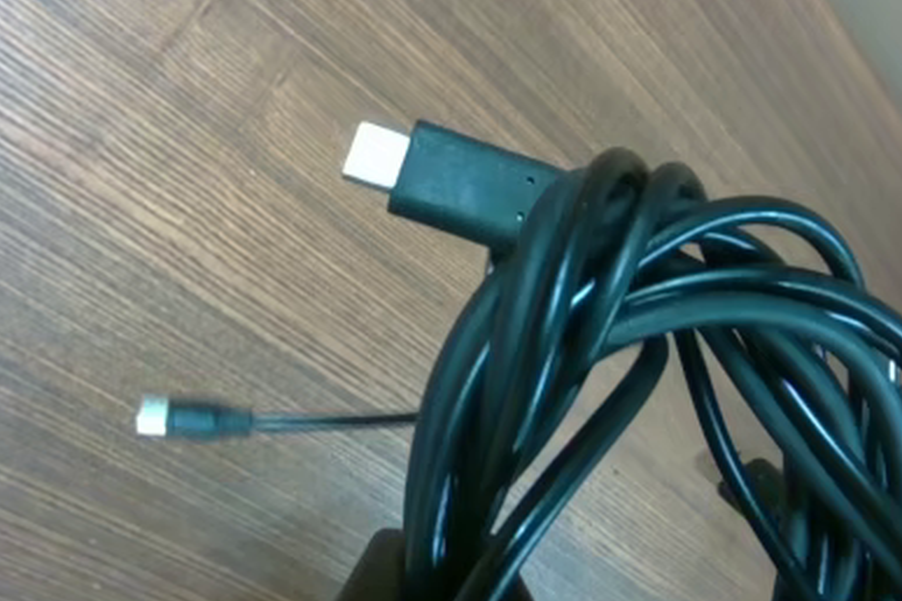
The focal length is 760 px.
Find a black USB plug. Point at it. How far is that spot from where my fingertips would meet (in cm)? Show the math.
Where the fingertips would meet: pixel (436, 574), depth ≈ 9.5 cm
Black USB plug: pixel (467, 187), depth ≈ 9.4 cm
Ahead = object depth - fingertip depth = 9.4 - 9.5 = -0.1 cm
Right of the fingertips ≈ 0.4 cm
Down from the fingertips ≈ -4.9 cm
Total distance = sqrt(ahead^2 + right^2 + down^2) = sqrt((-0.1)^2 + 0.4^2 + (-4.9)^2) = 4.9 cm
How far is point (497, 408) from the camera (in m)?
0.084
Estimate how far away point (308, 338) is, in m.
0.295
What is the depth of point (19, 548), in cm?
24.1
